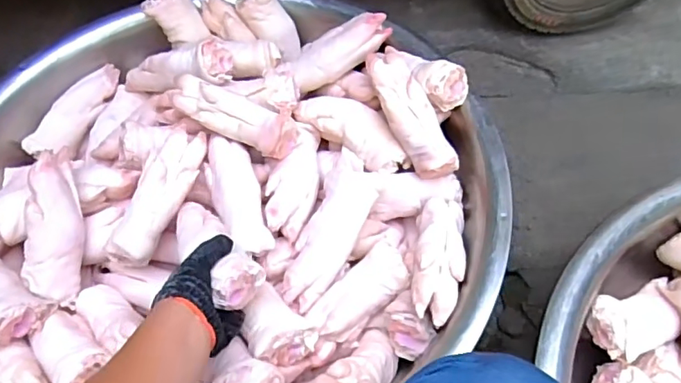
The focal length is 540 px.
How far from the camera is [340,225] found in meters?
0.65

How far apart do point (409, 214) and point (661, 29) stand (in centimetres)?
76.6

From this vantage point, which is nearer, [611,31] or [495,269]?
[495,269]

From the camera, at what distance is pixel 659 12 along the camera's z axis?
1126 mm

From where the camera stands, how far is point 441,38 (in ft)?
3.46

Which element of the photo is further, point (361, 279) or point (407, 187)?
point (407, 187)

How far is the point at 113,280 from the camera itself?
0.68 meters

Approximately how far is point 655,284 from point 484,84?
0.50 metres

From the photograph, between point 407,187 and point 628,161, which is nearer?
point 407,187

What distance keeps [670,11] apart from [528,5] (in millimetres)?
370

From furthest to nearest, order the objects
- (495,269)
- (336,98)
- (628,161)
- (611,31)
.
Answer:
(611,31) → (628,161) → (336,98) → (495,269)

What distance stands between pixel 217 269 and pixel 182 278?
4.4 centimetres

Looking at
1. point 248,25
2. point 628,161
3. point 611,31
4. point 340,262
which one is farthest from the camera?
point 611,31

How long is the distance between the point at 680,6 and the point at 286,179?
0.97 meters

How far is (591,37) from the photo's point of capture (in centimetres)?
109.6

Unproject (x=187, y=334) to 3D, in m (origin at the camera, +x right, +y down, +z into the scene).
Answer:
(-0.126, 0.117, 0.444)

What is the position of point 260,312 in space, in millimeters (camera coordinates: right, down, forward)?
(-89, 134, 598)

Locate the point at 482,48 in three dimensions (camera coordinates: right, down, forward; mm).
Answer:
(280, -284, 1061)

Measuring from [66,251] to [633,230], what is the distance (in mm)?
652

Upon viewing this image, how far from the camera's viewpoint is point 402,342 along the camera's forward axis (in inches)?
23.94

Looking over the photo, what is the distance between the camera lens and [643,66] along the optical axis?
102.9 centimetres

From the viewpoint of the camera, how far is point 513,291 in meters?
0.79

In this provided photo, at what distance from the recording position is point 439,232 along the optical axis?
65.1 cm
